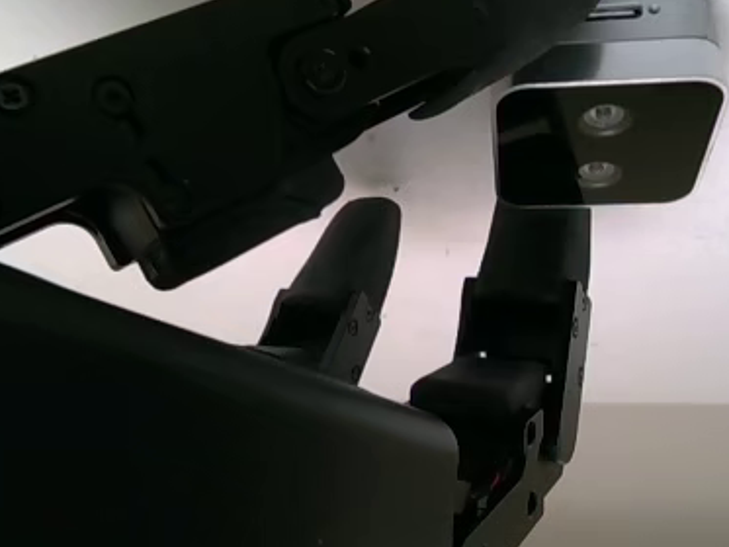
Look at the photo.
Which one is farther, camera-wise: point 405,305 or point 667,59?

point 405,305

Pick the nearer of point 546,4 and point 448,266.

point 546,4

Distance of point 585,40 from the lens in cm? Roughly is fine. Just the number.

14

How far apart are point 585,40 and point 546,4 in real space, point to point in cm? Roughly is fine. Just the number.

3

Calculate the distance from point 405,305 to point 706,319. I need it in cm. Roughly is fine. Just the number.

15

What's the z-distance of point 722,215 from the camera in cm? Roughly is fine. Just the number.

25

distance from camera to point 706,319 in cm? Roughly is fine. Just the number.

38

